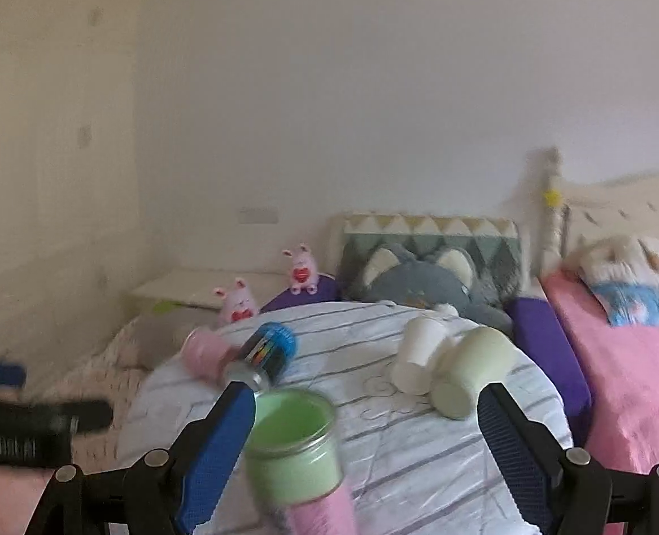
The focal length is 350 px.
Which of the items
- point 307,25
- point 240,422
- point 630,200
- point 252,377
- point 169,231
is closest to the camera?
point 240,422

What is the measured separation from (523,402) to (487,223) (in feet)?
3.207

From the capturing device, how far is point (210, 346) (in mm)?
431

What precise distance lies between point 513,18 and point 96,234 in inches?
91.89

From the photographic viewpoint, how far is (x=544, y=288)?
111.0cm

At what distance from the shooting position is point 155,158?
186.7cm

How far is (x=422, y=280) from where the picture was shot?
1069 mm

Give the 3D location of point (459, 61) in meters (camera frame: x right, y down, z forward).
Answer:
(0.488, -0.831, 1.138)

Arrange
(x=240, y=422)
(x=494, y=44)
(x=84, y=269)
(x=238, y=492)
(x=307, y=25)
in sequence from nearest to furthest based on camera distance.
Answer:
1. (x=240, y=422)
2. (x=238, y=492)
3. (x=494, y=44)
4. (x=307, y=25)
5. (x=84, y=269)

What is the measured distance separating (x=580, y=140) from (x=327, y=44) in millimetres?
1124

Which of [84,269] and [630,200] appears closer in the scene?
[630,200]

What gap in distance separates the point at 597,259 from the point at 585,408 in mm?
706

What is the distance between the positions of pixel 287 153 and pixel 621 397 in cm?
152.3

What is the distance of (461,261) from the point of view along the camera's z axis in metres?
1.077

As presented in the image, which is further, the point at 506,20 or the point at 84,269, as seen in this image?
the point at 84,269

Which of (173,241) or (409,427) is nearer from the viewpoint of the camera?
(409,427)

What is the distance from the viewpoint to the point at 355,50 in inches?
50.68

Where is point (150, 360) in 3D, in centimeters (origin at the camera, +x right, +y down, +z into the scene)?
(-71.3, 34.8, 120.8)

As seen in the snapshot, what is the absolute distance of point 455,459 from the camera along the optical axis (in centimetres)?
27.8

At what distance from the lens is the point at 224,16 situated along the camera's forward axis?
1456 mm

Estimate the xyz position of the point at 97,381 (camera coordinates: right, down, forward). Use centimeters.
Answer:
(-95.6, 43.2, 113.2)

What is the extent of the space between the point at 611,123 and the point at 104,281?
265.6 cm

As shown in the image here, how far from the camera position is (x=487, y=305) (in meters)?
1.056
